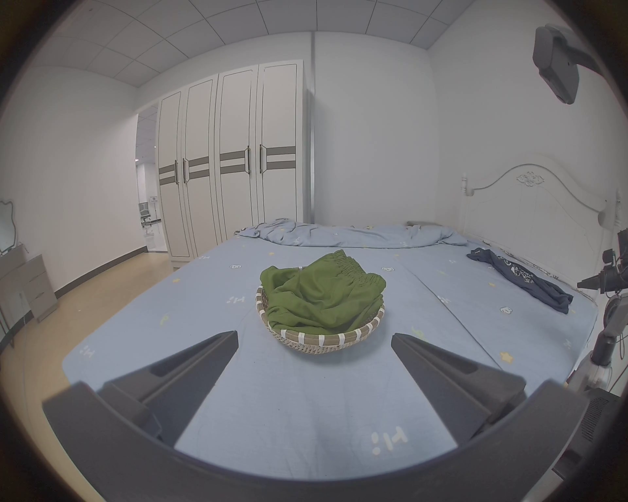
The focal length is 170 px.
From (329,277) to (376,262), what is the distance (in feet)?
1.276

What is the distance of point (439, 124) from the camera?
145.0 centimetres

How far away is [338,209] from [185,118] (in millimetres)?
1895

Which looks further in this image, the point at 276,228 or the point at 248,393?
the point at 276,228

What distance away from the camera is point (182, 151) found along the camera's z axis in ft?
4.020

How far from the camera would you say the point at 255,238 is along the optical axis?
43.49 inches

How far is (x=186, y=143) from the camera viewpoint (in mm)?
1201

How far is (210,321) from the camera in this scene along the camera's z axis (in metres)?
0.355

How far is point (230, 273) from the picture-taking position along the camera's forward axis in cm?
61.4

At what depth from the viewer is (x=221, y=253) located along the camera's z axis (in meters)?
0.826

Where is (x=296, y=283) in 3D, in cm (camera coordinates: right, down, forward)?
(-3.6, 6.7, 34.2)

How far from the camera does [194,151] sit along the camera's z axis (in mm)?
1232

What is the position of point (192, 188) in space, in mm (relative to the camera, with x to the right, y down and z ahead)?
(-1176, -606, 1357)

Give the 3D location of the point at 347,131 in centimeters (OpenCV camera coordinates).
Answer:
(36.7, -132.4, 160.7)

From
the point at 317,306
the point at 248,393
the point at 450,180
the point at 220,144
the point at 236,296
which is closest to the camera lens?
the point at 248,393

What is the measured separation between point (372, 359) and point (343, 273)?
0.653 ft

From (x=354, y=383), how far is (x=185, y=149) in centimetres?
202.8

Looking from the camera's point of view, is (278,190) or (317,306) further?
(278,190)

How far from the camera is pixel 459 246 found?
949mm

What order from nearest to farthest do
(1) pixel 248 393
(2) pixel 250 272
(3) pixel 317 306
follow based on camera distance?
(1) pixel 248 393 < (3) pixel 317 306 < (2) pixel 250 272

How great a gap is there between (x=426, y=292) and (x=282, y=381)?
488 millimetres

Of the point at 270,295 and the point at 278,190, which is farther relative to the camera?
the point at 278,190

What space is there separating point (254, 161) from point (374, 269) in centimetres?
127.5
